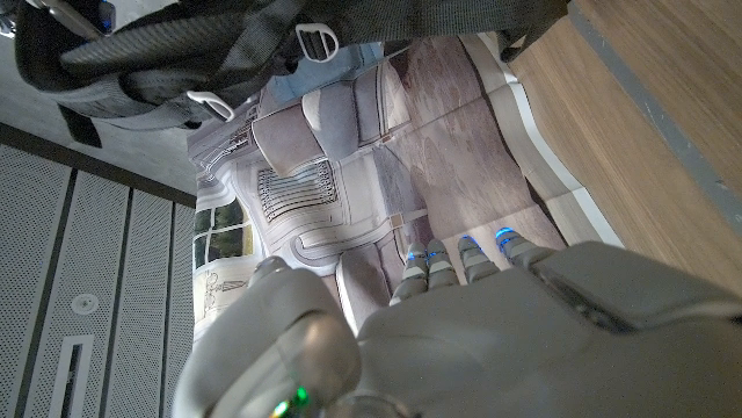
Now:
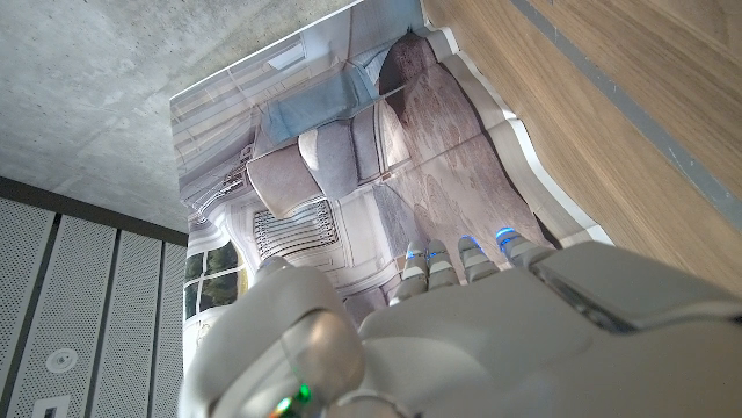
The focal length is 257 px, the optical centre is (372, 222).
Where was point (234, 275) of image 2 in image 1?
[240, 231]
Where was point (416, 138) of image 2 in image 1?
[417, 101]
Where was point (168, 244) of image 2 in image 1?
[178, 203]
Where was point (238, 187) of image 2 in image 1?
[243, 146]
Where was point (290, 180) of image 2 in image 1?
[293, 140]
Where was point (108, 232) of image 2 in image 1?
[122, 189]
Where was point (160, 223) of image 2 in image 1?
[169, 184]
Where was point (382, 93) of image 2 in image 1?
[386, 54]
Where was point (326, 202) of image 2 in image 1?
[327, 163]
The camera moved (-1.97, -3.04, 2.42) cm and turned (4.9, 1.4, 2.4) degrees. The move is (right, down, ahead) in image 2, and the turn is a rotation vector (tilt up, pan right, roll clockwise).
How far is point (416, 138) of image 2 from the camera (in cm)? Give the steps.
In image 1: (417, 101)
Lens distortion: small, but non-square pixels can throw off triangulation
Estimated depth ≈ 52.6 cm
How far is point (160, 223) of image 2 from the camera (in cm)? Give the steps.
In image 1: (169, 184)
Lens distortion: small
With the camera's turn undone = (169, 184) rotated by (-4.9, -1.4, -2.4) degrees = (159, 214)
Disparity in y = 214 − 223 = -9 px, too small to triangulate
Estimated depth ≈ 139.8 cm
